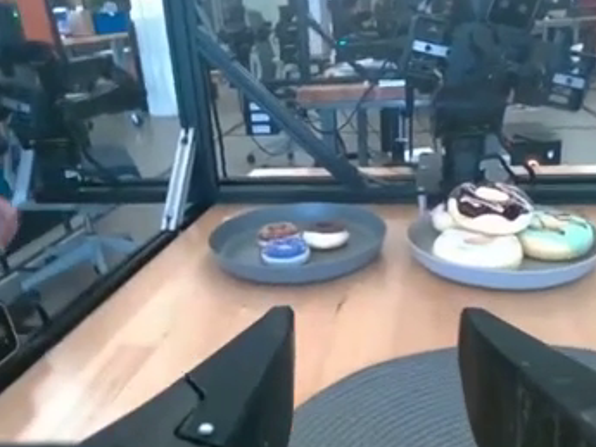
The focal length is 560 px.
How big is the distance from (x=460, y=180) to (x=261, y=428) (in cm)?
66.1

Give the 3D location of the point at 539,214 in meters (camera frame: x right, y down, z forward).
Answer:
(0.250, -0.009, 0.570)

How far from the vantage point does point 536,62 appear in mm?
536

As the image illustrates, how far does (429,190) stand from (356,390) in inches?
16.38

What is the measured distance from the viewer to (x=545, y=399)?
70mm

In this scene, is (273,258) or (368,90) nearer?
(273,258)

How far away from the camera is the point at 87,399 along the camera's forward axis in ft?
1.267

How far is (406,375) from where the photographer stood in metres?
0.368

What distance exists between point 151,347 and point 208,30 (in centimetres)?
44.7

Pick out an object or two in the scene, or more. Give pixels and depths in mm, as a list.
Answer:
- chocolate-iced donut (486, 206): 528 mm
- cream donut (475, 251): 501 mm
- pale-green donut (562, 233): 523 mm

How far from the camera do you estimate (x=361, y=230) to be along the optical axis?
2.073 feet

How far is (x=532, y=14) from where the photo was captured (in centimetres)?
53.4

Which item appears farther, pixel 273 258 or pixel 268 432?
pixel 273 258

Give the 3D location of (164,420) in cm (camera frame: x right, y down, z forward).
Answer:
(-1.5, 2.2, 6.3)

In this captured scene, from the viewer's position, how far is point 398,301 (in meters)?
0.486

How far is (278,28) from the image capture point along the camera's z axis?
2.519 metres

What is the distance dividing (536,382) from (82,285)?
0.523 metres

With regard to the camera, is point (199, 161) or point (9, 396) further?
point (199, 161)
